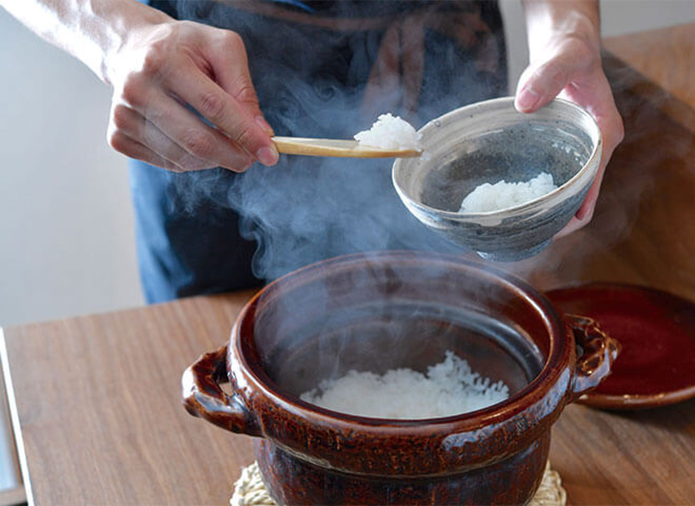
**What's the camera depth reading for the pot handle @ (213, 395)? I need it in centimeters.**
Estimated at 72.2cm.

